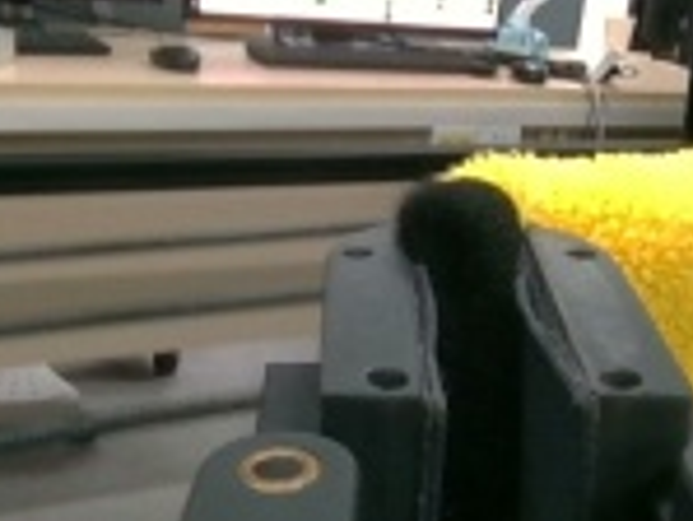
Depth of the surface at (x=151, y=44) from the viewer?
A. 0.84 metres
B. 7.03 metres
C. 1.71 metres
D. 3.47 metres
C
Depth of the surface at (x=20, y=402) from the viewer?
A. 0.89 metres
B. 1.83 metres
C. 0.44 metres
B
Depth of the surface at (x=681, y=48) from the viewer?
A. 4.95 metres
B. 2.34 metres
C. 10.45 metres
B
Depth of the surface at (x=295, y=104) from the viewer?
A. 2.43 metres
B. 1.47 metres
B
